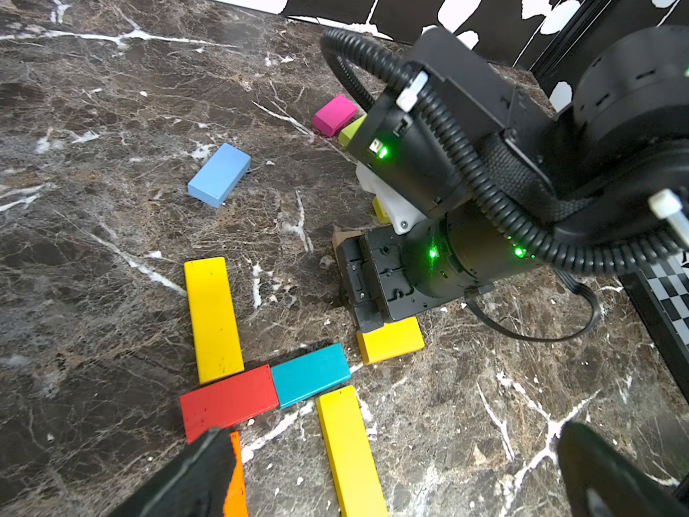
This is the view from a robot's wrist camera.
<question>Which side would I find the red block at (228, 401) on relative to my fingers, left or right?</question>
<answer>Left.</answer>
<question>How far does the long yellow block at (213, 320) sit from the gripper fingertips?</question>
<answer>212 millimeters.</answer>
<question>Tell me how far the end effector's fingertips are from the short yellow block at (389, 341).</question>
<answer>215 millimeters.</answer>
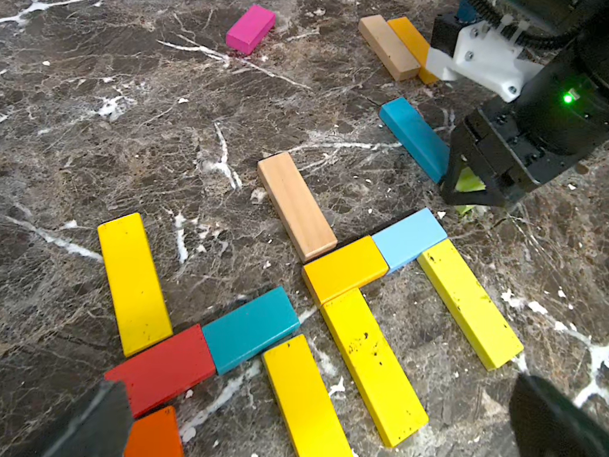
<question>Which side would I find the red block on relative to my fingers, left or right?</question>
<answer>Left.</answer>
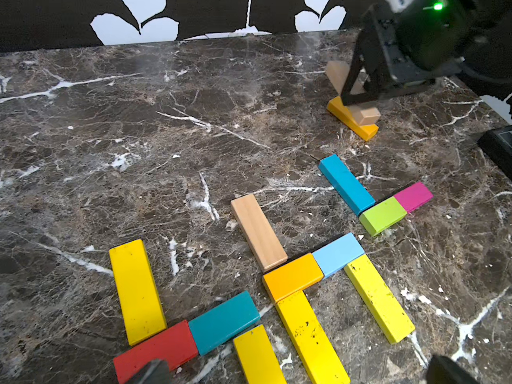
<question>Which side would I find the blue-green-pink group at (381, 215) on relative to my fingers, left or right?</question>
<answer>Right.</answer>
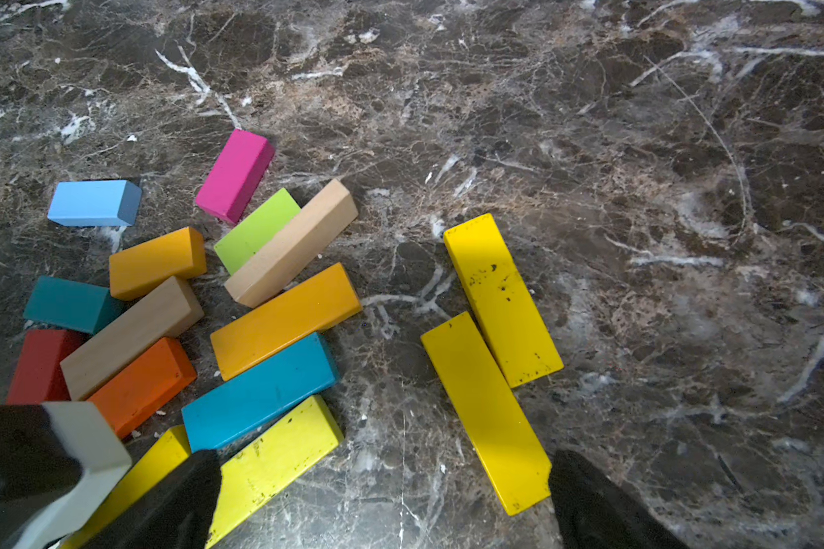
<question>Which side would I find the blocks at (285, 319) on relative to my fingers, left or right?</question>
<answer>Left.</answer>
